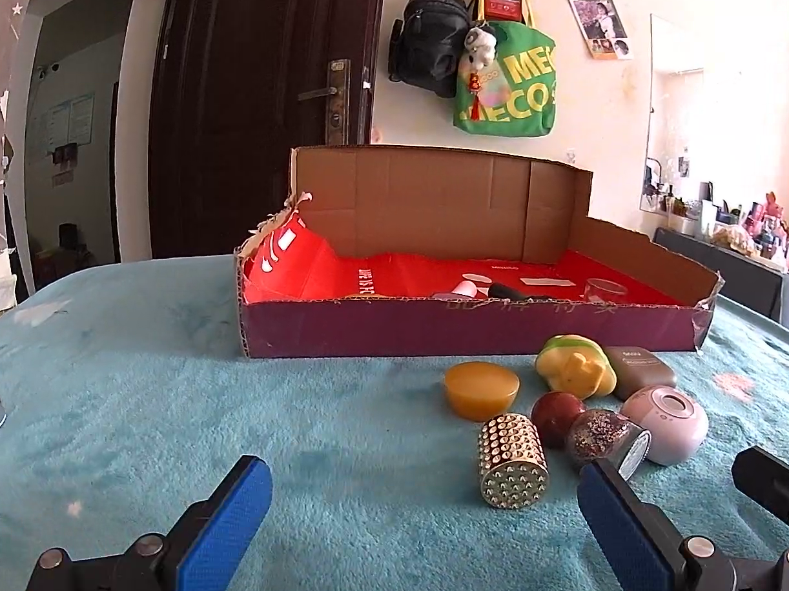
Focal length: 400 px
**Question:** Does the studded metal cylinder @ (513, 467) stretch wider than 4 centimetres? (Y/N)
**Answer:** N

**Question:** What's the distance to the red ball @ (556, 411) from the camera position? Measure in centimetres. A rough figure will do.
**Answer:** Approximately 17 centimetres.

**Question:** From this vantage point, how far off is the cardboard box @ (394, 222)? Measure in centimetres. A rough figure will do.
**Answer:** 45 centimetres, roughly.

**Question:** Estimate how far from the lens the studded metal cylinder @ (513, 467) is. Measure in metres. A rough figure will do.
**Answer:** Its depth is about 0.13 metres.

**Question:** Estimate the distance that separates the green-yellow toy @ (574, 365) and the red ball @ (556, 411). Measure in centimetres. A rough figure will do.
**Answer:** roughly 4 centimetres

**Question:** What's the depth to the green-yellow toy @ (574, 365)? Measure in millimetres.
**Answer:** Roughly 193 millimetres from the viewpoint.

